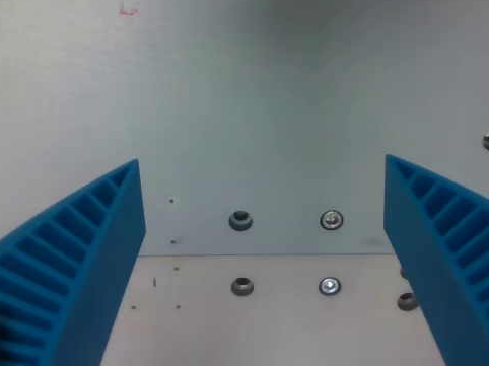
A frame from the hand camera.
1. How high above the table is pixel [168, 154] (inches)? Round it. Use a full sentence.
Measured up from the table, pixel [168, 154] is at 0 inches.
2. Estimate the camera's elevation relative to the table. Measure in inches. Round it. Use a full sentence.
The lens's height over the table is 16 inches.
